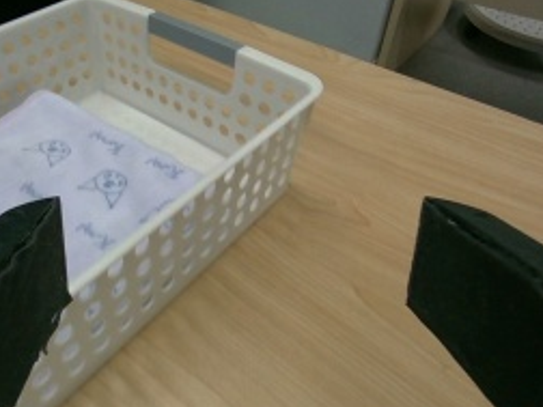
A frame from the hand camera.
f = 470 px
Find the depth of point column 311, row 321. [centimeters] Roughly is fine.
Around 26 cm.
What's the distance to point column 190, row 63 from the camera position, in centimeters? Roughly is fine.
Maybe 36 cm.
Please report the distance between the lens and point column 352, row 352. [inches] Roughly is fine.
It's roughly 10 in from the lens.
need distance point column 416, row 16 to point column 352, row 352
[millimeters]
Just about 1468 mm.
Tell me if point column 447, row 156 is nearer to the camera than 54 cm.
Yes.
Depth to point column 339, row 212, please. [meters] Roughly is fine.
Maybe 0.32 m.
